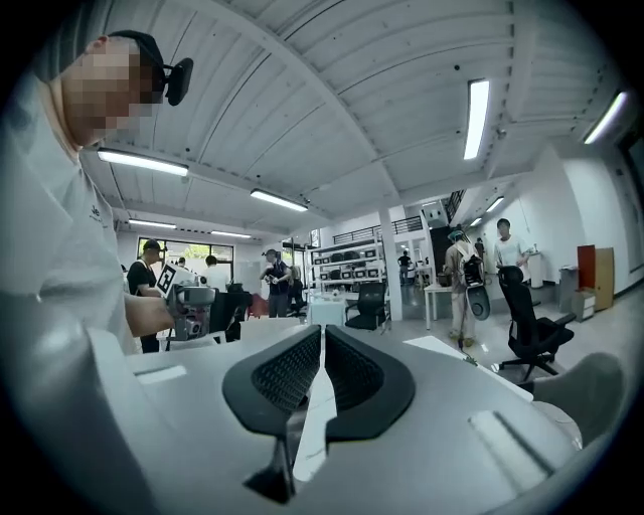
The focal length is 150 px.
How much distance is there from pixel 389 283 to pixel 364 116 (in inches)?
123.19

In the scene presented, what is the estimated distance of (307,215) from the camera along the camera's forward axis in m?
4.39

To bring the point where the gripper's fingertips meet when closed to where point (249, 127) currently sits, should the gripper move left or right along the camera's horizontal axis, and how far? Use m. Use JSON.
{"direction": "left", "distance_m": 0.873}

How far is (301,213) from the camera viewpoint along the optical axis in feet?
13.88

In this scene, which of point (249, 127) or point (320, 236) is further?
point (320, 236)

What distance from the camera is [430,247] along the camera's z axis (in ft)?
14.58

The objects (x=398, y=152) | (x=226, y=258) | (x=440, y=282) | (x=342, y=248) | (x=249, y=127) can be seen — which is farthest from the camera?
(x=226, y=258)

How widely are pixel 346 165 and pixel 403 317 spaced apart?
11.298ft

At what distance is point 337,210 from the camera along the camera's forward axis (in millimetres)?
4263

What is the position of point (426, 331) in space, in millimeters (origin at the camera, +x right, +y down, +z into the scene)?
(1846, 1433, 2216)

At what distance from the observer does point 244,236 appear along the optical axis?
4.69 metres

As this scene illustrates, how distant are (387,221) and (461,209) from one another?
371.4 centimetres

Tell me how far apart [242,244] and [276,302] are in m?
3.52

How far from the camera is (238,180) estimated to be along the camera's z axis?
89.62 inches

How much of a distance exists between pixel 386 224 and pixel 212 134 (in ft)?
12.07

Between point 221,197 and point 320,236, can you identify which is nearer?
point 221,197

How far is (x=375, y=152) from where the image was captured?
1.80 meters

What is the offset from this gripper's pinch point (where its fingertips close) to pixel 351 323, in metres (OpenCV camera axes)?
(0.439, 1.024, 2.010)

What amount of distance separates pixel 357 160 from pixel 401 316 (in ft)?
10.90

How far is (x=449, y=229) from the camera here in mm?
6404

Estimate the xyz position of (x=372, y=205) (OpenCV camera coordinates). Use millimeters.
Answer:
(1282, -1172, 3690)

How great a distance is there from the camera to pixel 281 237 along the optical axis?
17.740 ft

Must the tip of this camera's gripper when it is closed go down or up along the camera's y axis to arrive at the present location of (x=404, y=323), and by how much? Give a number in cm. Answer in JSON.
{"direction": "down", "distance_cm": 146.7}

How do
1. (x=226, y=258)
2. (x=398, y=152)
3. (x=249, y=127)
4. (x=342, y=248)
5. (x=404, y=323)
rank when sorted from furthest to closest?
(x=226, y=258), (x=342, y=248), (x=404, y=323), (x=398, y=152), (x=249, y=127)

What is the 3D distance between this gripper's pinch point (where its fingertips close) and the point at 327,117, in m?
2.07

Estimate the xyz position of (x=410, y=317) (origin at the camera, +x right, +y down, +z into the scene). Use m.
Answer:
(2.029, 1.536, 3.079)

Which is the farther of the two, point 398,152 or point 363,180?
point 363,180
